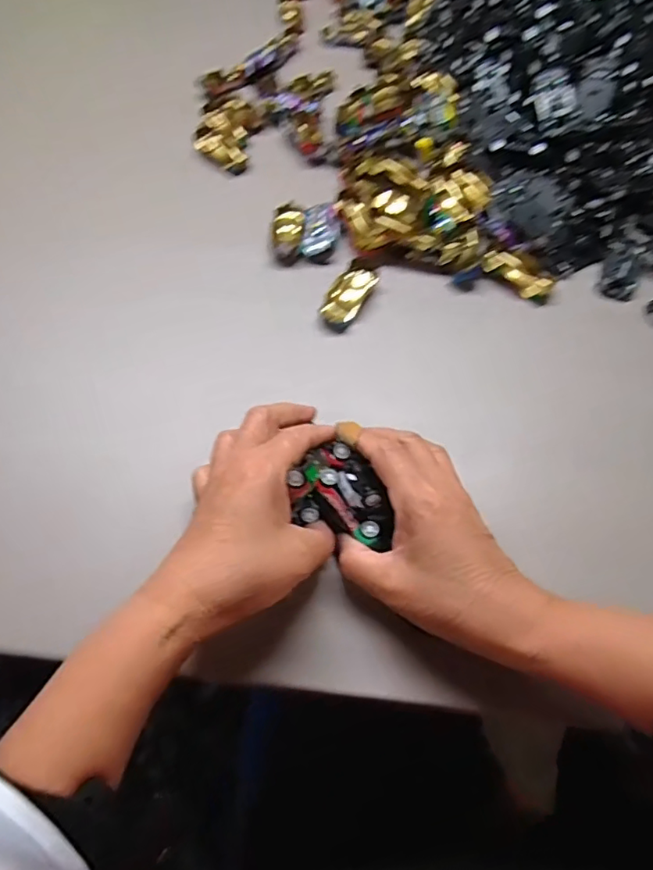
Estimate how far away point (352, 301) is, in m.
0.450
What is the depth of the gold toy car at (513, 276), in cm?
47.2
